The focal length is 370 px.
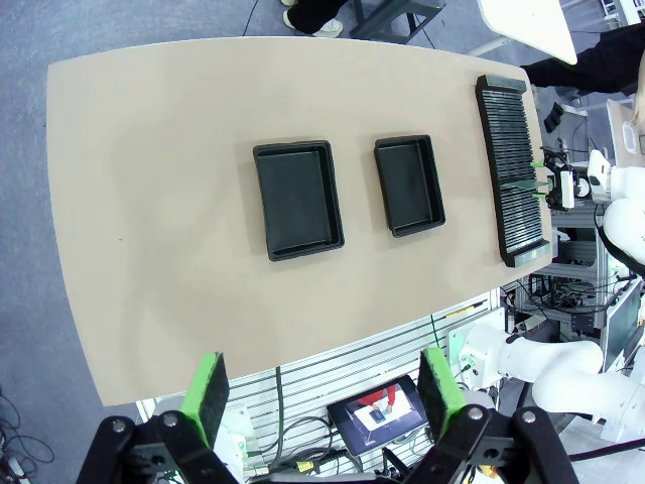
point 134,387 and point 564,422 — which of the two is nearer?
point 134,387

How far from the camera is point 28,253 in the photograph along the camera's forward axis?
1.09 m

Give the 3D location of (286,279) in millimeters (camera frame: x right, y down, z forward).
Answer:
(-62, 58, 631)

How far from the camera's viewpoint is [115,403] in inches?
20.36

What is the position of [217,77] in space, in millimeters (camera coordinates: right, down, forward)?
(-179, -289, 556)

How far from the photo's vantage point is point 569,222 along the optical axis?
1688 millimetres

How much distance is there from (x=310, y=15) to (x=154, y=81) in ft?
3.54

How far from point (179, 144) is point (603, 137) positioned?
12.908 feet

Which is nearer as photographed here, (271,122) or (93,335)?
(93,335)

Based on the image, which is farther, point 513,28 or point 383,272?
point 513,28

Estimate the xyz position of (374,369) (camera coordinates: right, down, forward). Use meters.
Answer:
(0.133, 0.312, 0.883)

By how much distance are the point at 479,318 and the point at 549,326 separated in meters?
1.88

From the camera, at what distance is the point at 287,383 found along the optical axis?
79.7 cm

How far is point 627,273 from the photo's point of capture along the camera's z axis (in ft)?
4.42

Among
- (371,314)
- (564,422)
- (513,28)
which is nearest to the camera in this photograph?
(371,314)

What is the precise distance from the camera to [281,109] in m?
0.61

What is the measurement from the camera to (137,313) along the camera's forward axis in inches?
20.92

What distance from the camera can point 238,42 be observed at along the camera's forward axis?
56.3cm

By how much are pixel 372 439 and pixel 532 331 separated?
202.8cm

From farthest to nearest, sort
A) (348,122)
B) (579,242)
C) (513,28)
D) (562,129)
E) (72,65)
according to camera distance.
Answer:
(562,129)
(579,242)
(513,28)
(348,122)
(72,65)

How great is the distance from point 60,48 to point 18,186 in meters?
0.59

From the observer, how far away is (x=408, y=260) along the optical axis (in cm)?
73.3

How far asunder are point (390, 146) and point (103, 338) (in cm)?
63.1
